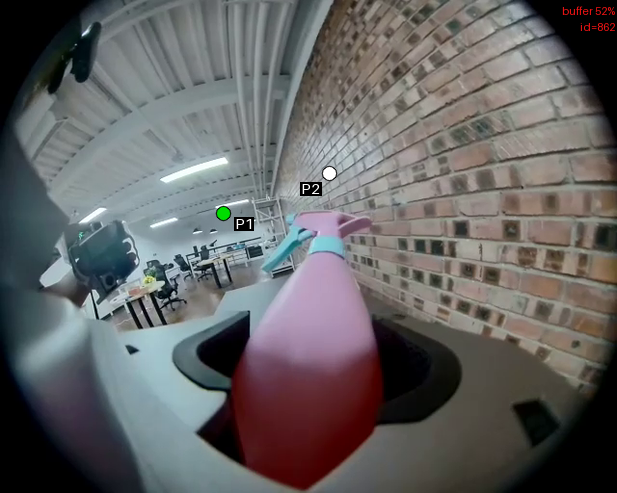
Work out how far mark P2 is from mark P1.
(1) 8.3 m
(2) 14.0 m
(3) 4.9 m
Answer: (3)
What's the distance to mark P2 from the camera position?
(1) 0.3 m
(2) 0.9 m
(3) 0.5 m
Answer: (2)
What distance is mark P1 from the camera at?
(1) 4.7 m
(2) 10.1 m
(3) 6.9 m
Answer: (1)
